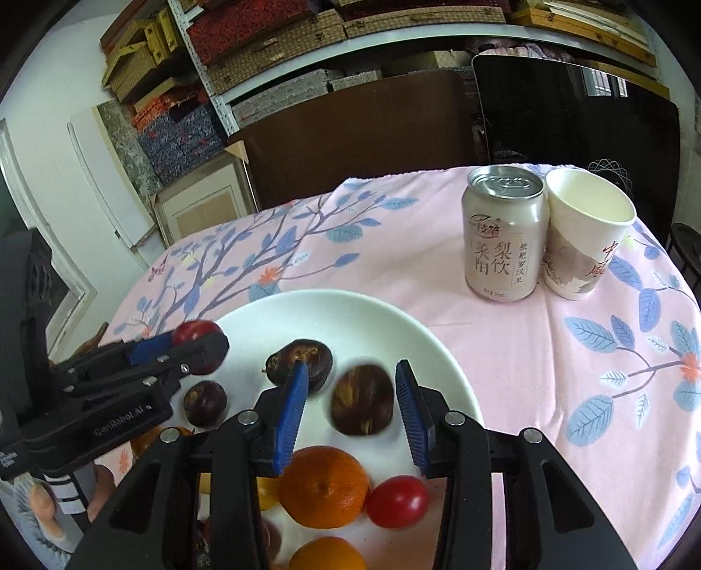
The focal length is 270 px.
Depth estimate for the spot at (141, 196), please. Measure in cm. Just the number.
103.3
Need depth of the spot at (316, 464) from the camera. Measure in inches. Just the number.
4.2
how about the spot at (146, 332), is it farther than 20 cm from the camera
yep
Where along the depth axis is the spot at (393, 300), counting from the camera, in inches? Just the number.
8.8
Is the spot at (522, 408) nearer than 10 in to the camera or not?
yep
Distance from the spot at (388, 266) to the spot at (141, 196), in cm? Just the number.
148.8
